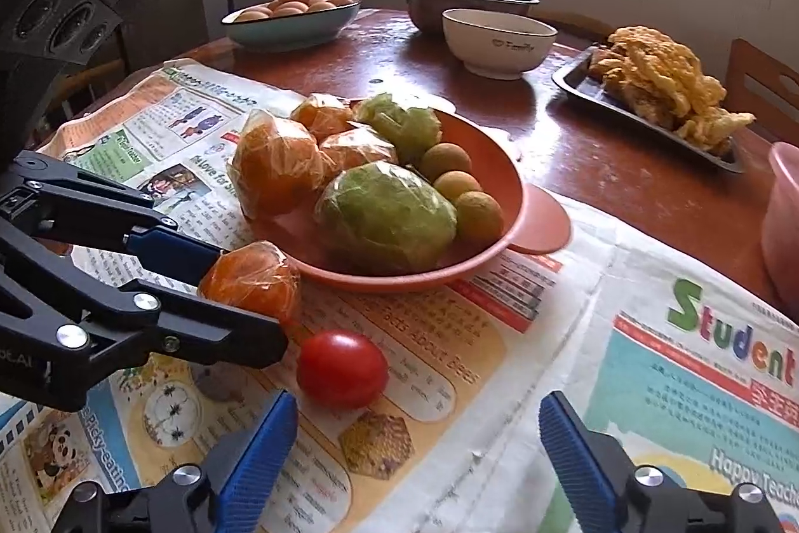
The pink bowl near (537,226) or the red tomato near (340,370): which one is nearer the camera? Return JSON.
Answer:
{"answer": "red tomato"}
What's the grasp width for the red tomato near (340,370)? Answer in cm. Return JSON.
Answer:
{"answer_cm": 2.9}
